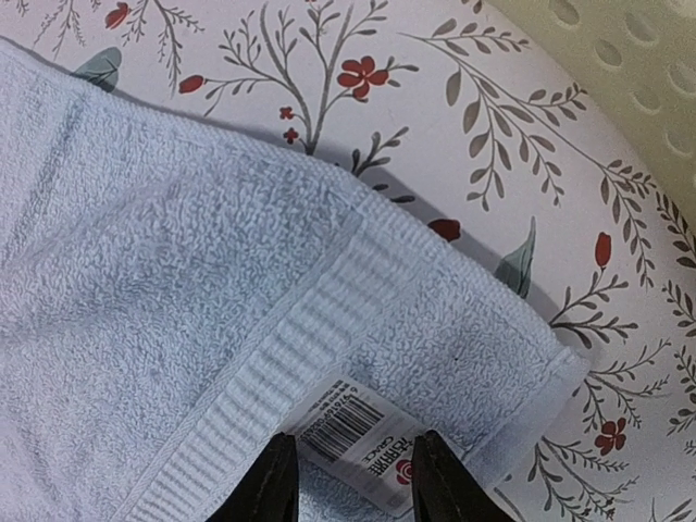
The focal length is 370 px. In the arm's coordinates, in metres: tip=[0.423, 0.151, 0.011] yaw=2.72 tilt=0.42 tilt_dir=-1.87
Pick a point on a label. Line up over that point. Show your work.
Label: at (349, 430)
Where the gripper would land: (354, 448)
Offset right in the image ≈ -0.001 m
Offset up in the image ≈ 0.007 m
Image right, in the arm's axes = (cos(yaw), sin(yaw)) = (cos(2.72), sin(2.72)) = (-0.912, 0.409)
Image up, in the arm's axes = (-sin(yaw), cos(yaw)) = (-0.409, -0.912)
Move = offset right * image right + offset up * image up = -0.001 * (-0.912, 0.409) + 0.007 * (-0.409, -0.912) = (-0.002, -0.007) m
Goal = tip + move = (0.423, 0.151) + (-0.002, -0.007) = (0.421, 0.144) m
Length of the move = sqrt((-0.002)^2 + (-0.007)^2) = 0.007 m
Lined up before moving (within 0.02 m)? 0.007 < 0.02, so yes
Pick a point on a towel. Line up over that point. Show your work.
Towel: at (197, 269)
Where the gripper would land: (354, 448)
Offset right in the image ≈ -0.040 m
Offset up in the image ≈ 0.050 m
Image right, in the arm's axes = (cos(yaw), sin(yaw)) = (cos(2.72), sin(2.72)) = (-0.912, 0.409)
Image up, in the arm's axes = (-sin(yaw), cos(yaw)) = (-0.409, -0.912)
Move = offset right * image right + offset up * image up = -0.040 * (-0.912, 0.409) + 0.050 * (-0.409, -0.912) = (0.016, -0.062) m
Goal = tip + move = (0.423, 0.151) + (0.016, -0.062) = (0.439, 0.089) m
Length of the move = sqrt(0.016^2 + (-0.062)^2) = 0.064 m
Lined up before moving (within 0.02 m)? 0.064 >= 0.02, so no
